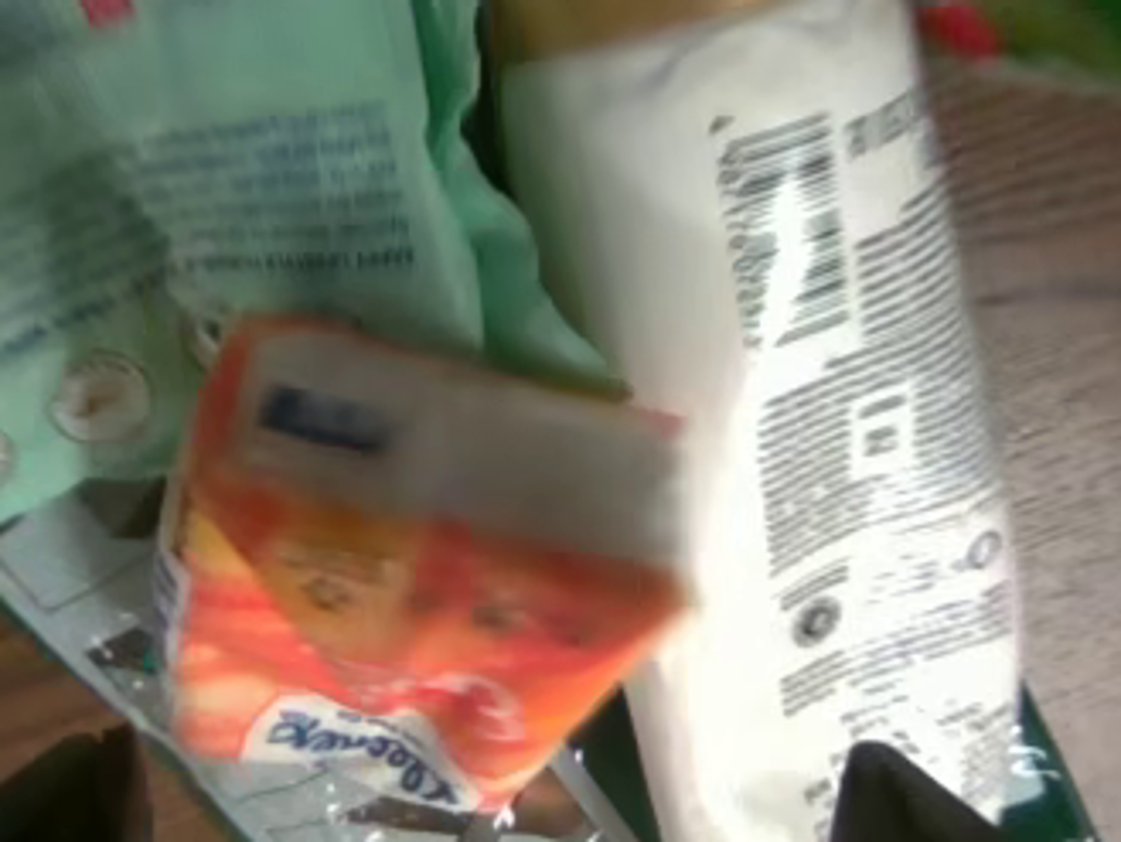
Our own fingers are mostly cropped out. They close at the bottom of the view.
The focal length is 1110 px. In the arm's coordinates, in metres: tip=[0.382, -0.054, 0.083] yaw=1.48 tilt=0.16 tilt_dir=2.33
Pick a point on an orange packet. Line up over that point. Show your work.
Orange packet: at (420, 533)
Where the gripper would land: (436, 665)
Gap right in the picture: about -0.001 m
Gap up in the picture: about 0.015 m
Picture right, in the arm's axes = (cos(yaw), sin(yaw)) = (cos(1.48), sin(1.48)) = (0.091, 0.996)
Picture up, in the arm's axes = (-sin(yaw), cos(yaw)) = (-0.996, 0.091)
Move = gap right * picture right + gap up * picture up = -0.001 * (0.091, 0.996) + 0.015 * (-0.996, 0.091) = (-0.015, 0.000) m
Target = tip + move = (0.382, -0.054) + (-0.015, 0.000) = (0.367, -0.054) m
Length of the move = sqrt((-0.015)^2 + 0.000^2) = 0.015 m
Lined up before moving (within 0.02 m)? 0.015 < 0.02, so yes
